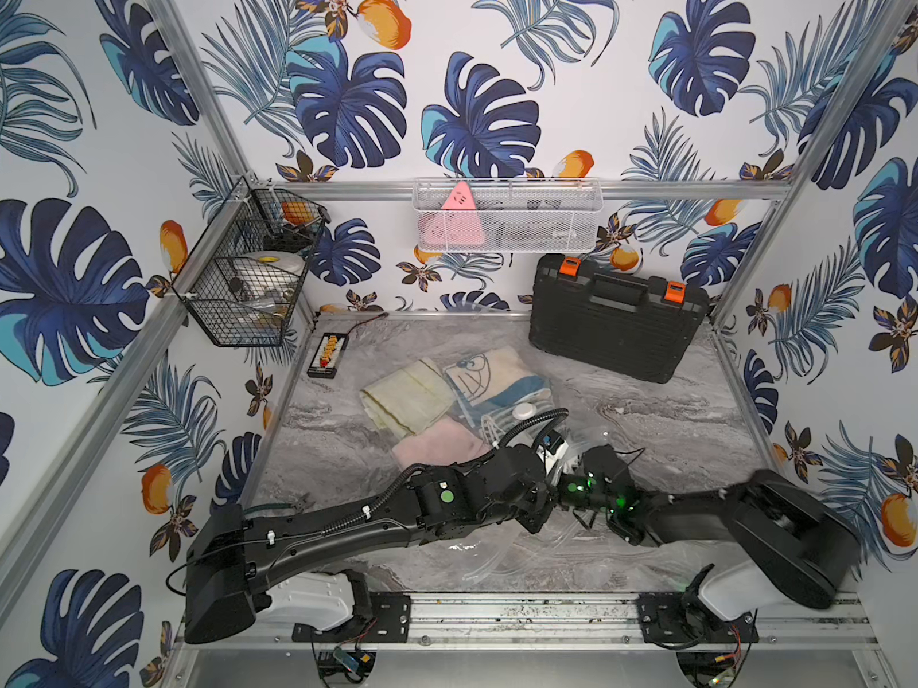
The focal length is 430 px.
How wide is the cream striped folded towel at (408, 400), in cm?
19.1
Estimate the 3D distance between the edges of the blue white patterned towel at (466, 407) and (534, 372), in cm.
19.2
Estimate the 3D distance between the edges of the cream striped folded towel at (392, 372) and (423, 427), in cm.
17.8
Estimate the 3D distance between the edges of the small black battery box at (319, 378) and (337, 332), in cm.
14.0
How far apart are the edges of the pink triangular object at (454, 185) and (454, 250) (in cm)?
13.3
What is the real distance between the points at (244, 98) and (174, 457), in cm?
68.0
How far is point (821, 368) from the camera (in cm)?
87.3
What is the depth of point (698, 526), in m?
0.561
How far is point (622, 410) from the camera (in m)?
1.041
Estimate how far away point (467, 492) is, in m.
0.553
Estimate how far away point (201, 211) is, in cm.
82.0
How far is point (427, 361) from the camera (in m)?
1.094
